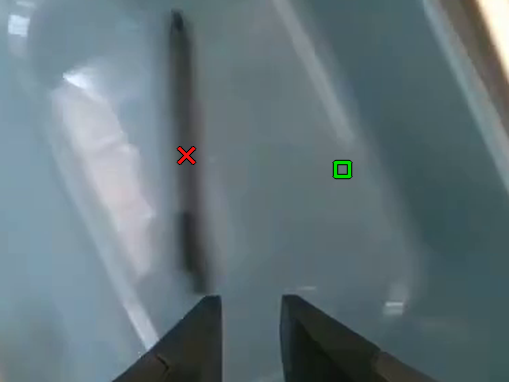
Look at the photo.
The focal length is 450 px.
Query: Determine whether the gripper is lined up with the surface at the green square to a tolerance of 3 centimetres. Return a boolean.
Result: false
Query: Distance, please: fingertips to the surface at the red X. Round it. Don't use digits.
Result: fifteen centimetres
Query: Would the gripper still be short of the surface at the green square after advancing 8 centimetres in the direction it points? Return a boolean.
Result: true
